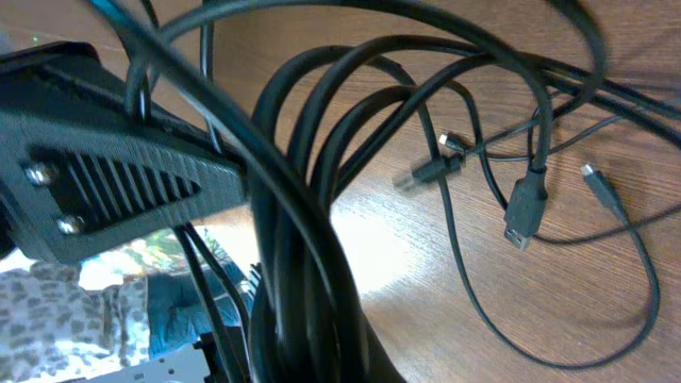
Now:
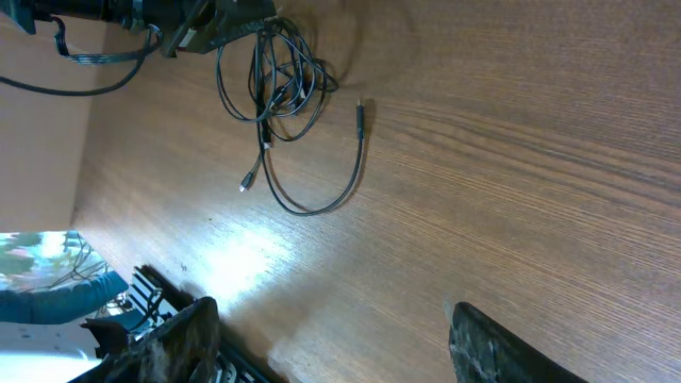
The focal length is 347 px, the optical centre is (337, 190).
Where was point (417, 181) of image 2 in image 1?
[555, 181]
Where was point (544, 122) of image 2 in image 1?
out of view
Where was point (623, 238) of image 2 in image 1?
out of view
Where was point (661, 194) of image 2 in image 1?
out of view
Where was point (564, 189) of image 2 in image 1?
out of view
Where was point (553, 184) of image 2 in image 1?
out of view
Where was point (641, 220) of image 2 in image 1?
out of view
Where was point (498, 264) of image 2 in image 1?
out of view
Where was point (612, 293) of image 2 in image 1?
out of view
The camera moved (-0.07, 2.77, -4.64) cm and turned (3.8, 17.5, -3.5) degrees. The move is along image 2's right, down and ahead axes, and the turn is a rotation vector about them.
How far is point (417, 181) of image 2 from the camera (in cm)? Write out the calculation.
Match in image 1: (555, 181)
Lens distortion: small
Corrected for the turn = (555, 181) rotated by (-3.8, -17.5, 3.5) degrees = (427, 213)
Shift in y = 213 - 181 = 32 px
Pixels from centre = 213 - 190 = 23 px
Depth = (focal length × move down - pixels from centre × move ahead) / shift = (347 × 2.77 - 23 × (-4.64)) / 32 = (961.19 - (-106.72)) / 32 = 1067.91 / 32 = 33.4 cm
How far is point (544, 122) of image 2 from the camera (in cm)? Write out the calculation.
Match in image 1: out of view, so can't triangulate
Estimated depth ≈ 27.7 cm
